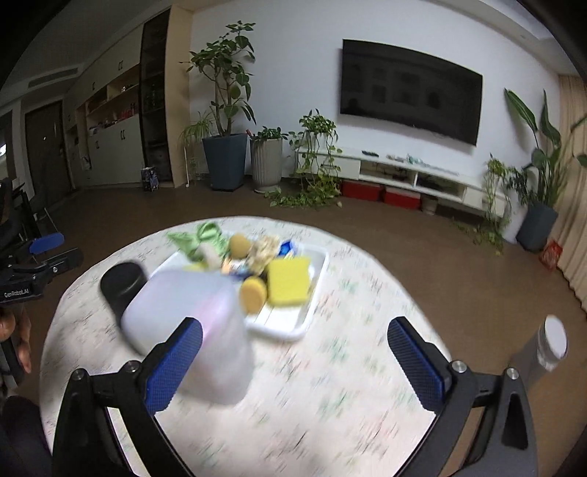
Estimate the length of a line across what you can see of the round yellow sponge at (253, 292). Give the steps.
Actual size ≈ 5.5 cm
Edge pixels: (253, 276), (253, 315)
Size in the image = 315 - 276 = 39 px
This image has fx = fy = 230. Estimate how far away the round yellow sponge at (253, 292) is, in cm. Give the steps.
Distance from the camera = focal length · actual size / size in the image = 230 · 5.5 / 39 = 32.4 cm
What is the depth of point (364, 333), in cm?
28.9
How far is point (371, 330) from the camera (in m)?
0.293
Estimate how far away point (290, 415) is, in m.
0.197
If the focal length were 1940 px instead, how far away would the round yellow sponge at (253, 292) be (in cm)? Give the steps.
Distance from the camera = focal length · actual size / size in the image = 1940 · 5.5 / 39 = 273.6 cm
